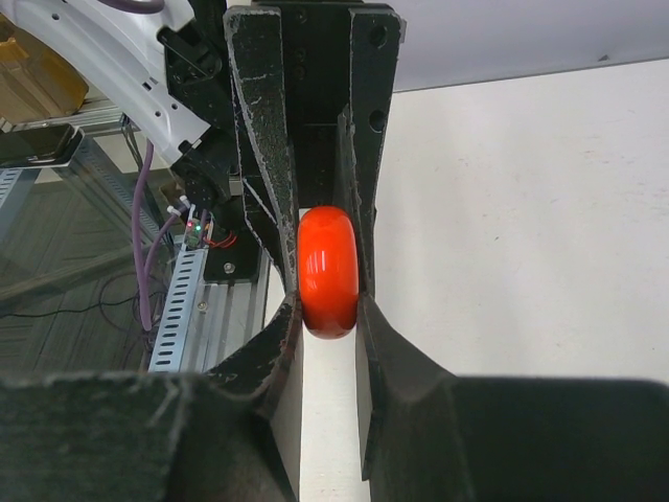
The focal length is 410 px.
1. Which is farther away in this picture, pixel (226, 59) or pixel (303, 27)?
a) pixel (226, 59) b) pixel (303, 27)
a) pixel (226, 59)
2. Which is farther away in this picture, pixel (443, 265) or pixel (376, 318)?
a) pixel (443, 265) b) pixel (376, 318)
a) pixel (443, 265)
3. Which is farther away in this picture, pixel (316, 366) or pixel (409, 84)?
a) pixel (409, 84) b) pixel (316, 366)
a) pixel (409, 84)
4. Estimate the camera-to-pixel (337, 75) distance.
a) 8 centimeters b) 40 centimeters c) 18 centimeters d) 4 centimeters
c) 18 centimeters
